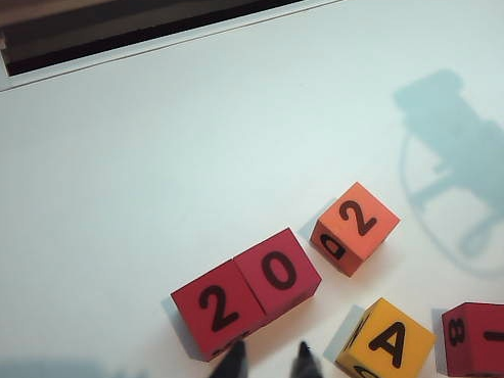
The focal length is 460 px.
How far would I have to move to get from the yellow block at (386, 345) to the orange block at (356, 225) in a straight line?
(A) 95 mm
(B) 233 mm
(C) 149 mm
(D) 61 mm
A

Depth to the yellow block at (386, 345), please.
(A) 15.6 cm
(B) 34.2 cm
B

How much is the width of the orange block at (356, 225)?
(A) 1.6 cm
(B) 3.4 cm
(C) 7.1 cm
C

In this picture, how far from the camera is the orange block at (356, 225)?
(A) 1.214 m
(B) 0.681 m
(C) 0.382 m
C

